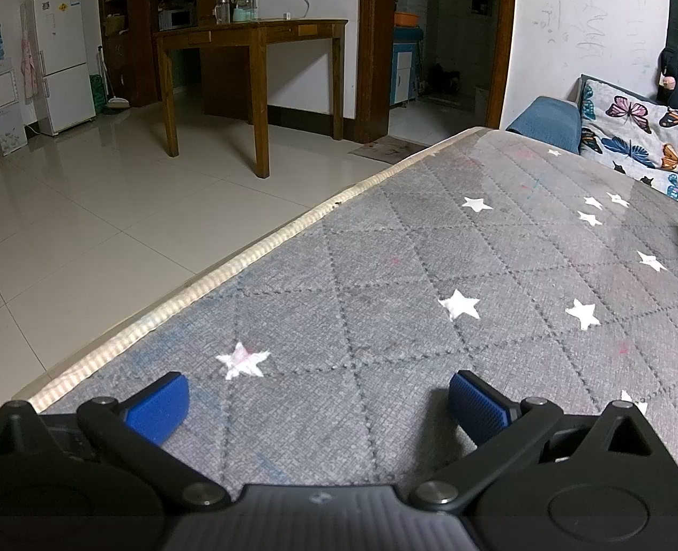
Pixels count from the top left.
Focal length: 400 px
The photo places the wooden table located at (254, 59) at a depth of 1.53 m.
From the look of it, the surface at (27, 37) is 2.31 m from the camera.
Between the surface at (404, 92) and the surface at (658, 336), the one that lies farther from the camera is the surface at (404, 92).
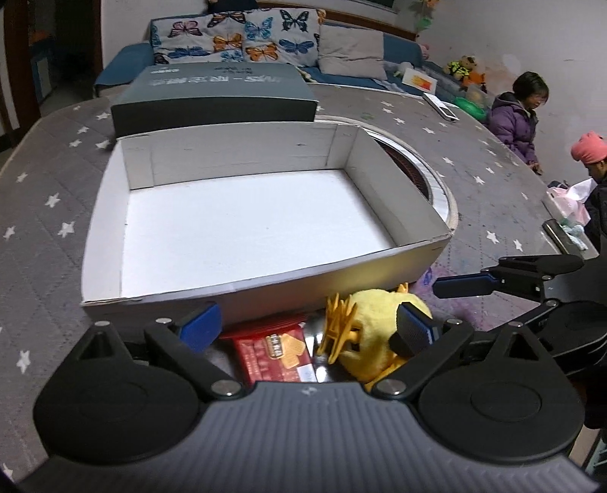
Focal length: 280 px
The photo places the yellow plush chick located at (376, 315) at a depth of 0.17 m.
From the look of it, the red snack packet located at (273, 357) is 0.17 m from the camera.
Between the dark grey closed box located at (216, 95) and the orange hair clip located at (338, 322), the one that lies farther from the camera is the dark grey closed box.
